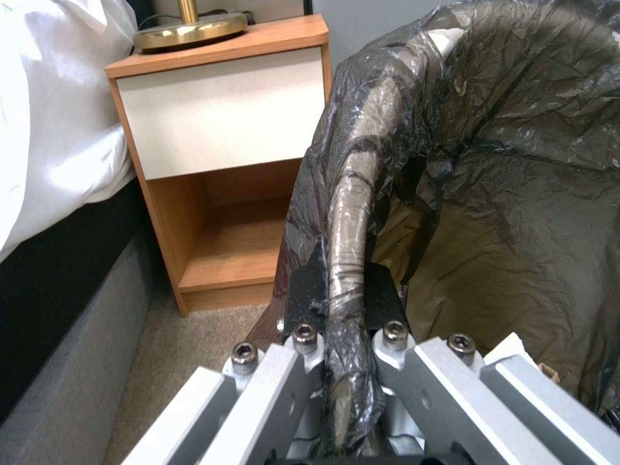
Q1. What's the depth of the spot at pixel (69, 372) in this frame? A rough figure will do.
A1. 47 cm

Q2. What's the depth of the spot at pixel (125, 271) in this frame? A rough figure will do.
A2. 66 cm

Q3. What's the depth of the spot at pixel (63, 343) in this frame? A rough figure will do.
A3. 48 cm

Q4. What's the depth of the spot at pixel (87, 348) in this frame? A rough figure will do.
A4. 51 cm

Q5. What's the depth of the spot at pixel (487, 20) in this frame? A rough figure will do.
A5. 16 cm

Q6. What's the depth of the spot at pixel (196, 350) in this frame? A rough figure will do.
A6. 69 cm

